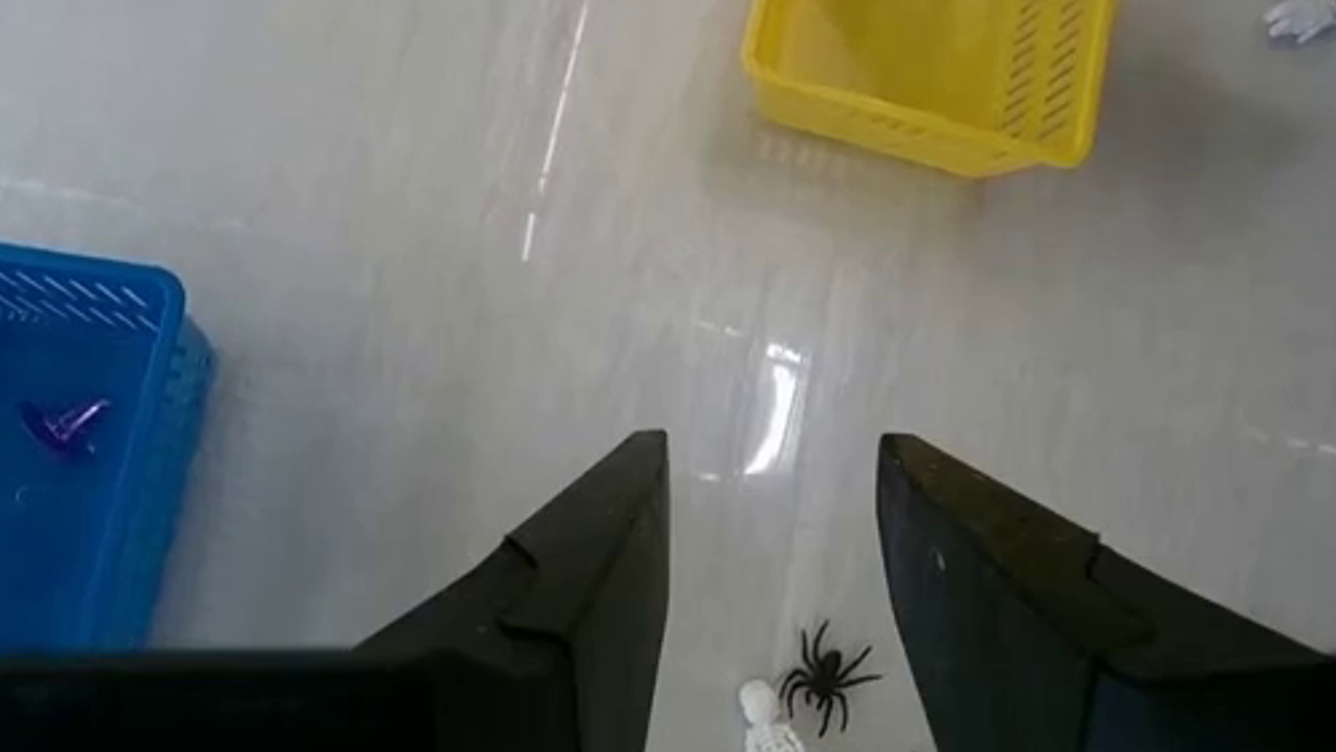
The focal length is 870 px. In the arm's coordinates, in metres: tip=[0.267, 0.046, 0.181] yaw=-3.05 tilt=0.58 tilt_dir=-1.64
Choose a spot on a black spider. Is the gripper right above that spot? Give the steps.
Black spider: at (828, 673)
Spot straight below the gripper: (674, 499)
Error right in the picture: about 0.051 m
Error up in the picture: about -0.056 m
Picture right, in the arm's axes = (cos(yaw), sin(yaw)) = (cos(-3.05), sin(-3.05)) = (-0.996, -0.091)
Picture up, in the arm's axes = (-sin(yaw), cos(yaw)) = (0.091, -0.996)
Move = error right * picture right + error up * picture up = 0.051 * (-0.996, -0.091) + (-0.056) * (0.091, -0.996) = (-0.056, 0.051) m
New position = tip + move = (0.267, 0.046) + (-0.056, 0.051) = (0.211, 0.097) m
Distance to move = sqrt((-0.056)^2 + 0.051^2) = 0.076 m
Lined up (within 0.02 m)? 0.076 >= 0.02, so no
